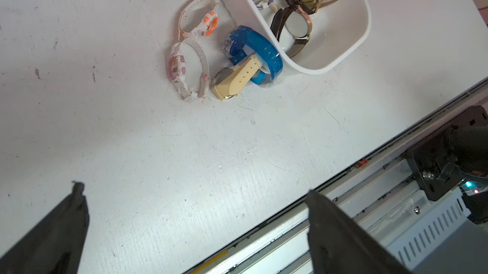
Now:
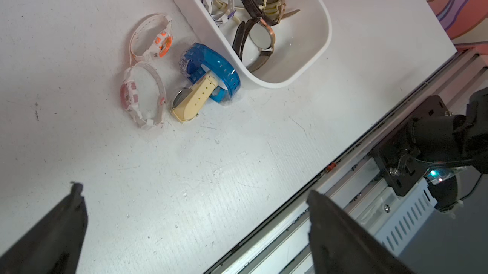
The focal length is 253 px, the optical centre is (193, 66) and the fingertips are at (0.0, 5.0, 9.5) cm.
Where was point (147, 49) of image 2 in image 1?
[195, 27]
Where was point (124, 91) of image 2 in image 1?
[172, 63]
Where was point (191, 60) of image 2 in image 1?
[235, 42]
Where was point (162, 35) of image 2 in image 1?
[211, 15]
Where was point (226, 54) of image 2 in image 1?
[268, 37]
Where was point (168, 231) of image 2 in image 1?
[203, 197]
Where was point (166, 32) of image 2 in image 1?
[214, 13]
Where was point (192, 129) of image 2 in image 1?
[230, 108]
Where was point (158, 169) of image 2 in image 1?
[197, 140]
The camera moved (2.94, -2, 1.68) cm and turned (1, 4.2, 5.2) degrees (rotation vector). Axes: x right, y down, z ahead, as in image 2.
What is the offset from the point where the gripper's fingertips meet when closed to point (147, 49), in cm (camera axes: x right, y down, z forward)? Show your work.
In image 1: (195, 27)
Lens distortion: small
With the camera's turn undone = (195, 27) rotated by (-1, -4.2, -5.2) degrees = (173, 32)
Parallax in x = 173 - 147 = 26 px
Pixels from centre = 173 - 193 = -20 px
Depth = (focal length · move right - pixels from centre · move ahead) / parallax = (253 · 2.94 - (-20) · 1.68) / 26 = (743.82 - (-33.6)) / 26 = 777.42 / 26 = 29.9 cm
Right of the camera ≈ -5.4 cm
Down from the camera ≈ -1.8 cm
Offset = (right, down, depth) - fingertips = (-5.4, -1.8, 29.9) - (0.0, 5.0, 9.5) = (-5.4, -6.8, 20.4) cm
Between the fingers? no
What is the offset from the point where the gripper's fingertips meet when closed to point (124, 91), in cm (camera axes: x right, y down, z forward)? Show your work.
In image 1: (172, 63)
Lens distortion: small
With the camera's turn undone = (172, 63) rotated by (-1, -4.2, -5.2) degrees = (153, 70)
Parallax in x = 153 - 124 = 29 px
Pixels from centre = 153 - 193 = -40 px
Depth = (focal length · move right - pixels from centre · move ahead) / parallax = (253 · 2.94 - (-40) · 1.68) / 29 = (743.82 - (-67.2)) / 29 = 811.02 / 29 = 28.0 cm
Right of the camera ≈ -7.7 cm
Down from the camera ≈ 2.6 cm
Offset = (right, down, depth) - fingertips = (-7.7, 2.6, 28.0) - (0.0, 5.0, 9.5) = (-7.7, -2.4, 18.5) cm
Between the fingers? no
